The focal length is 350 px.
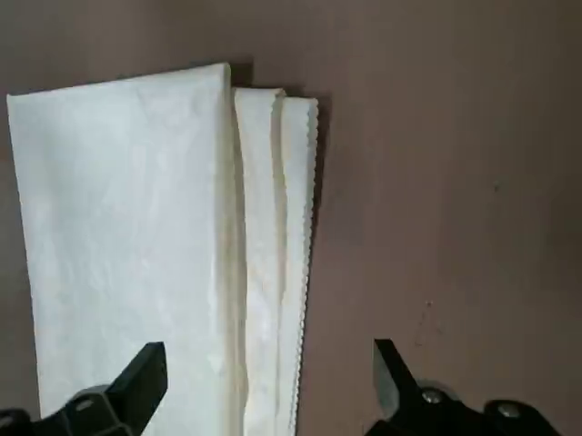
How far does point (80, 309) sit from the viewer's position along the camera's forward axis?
0.41 meters

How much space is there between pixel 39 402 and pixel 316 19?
1.979 feet

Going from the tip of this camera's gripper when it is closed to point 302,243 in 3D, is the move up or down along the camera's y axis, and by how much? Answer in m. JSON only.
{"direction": "up", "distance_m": 0.037}

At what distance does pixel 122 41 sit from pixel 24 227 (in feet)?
0.92

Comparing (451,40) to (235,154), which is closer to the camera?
(451,40)

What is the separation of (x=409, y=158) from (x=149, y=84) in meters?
0.22

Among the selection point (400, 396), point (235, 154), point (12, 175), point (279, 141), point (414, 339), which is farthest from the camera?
point (12, 175)

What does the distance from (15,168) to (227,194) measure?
0.33 meters

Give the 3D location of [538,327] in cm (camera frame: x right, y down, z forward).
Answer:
(13.7, 6.0, 19.3)

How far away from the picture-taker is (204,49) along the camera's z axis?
10.92 inches

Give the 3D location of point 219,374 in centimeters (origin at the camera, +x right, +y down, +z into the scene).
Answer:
(-6.5, 13.8, 31.2)

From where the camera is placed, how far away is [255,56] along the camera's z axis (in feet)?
0.84

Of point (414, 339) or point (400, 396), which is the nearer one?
point (400, 396)

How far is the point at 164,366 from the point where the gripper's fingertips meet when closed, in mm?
46

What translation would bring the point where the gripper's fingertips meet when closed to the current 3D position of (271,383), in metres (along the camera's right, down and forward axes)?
(-0.009, 0.081, 0.134)

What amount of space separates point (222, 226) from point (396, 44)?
180 millimetres

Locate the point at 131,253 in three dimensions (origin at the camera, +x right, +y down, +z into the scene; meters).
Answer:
(-0.160, 0.034, 0.349)

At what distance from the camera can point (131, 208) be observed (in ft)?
1.11

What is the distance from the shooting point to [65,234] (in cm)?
40.4

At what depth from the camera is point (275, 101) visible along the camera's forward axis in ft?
0.79

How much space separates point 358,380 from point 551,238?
0.502 feet

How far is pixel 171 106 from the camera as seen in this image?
11.31 inches

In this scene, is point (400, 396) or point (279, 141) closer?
point (400, 396)

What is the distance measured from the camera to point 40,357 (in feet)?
1.55

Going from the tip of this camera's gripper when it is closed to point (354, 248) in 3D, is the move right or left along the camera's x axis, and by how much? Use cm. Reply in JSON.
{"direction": "right", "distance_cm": 5.1}

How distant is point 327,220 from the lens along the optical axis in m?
0.25

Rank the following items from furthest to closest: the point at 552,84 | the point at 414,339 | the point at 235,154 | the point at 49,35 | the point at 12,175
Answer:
the point at 12,175 > the point at 49,35 > the point at 235,154 > the point at 414,339 > the point at 552,84
